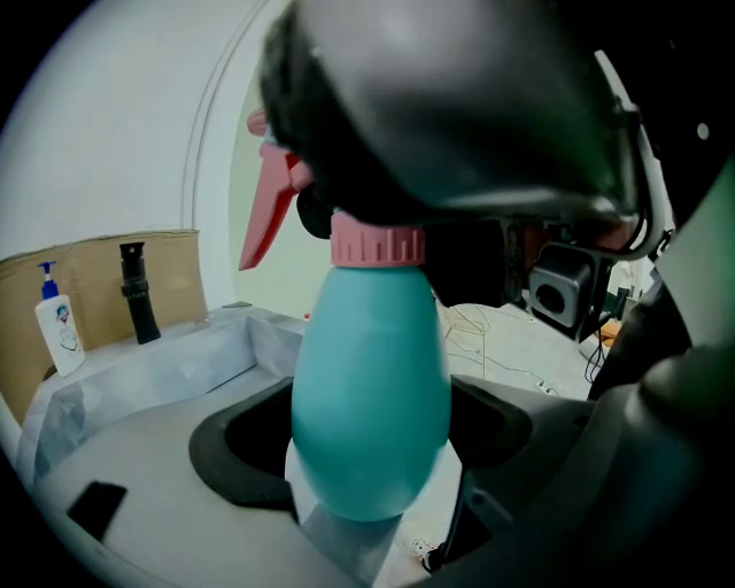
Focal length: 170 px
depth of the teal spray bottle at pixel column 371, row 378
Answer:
5.0 cm
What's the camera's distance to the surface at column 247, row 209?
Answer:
60.7 cm
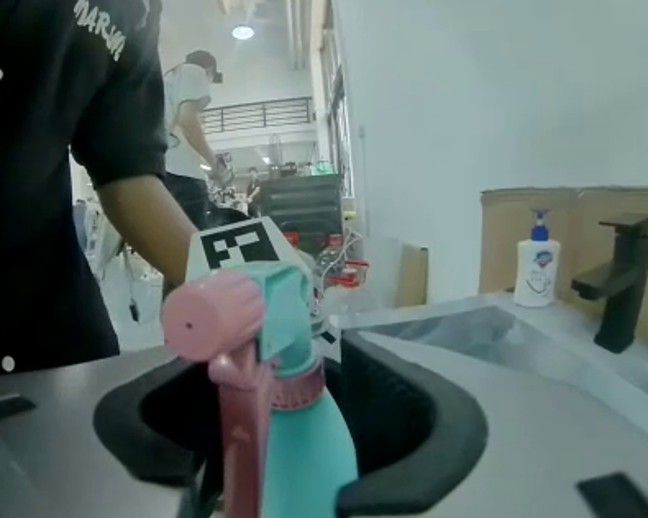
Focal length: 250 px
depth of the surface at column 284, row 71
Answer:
449.4 cm
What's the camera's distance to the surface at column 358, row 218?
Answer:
238.6 cm
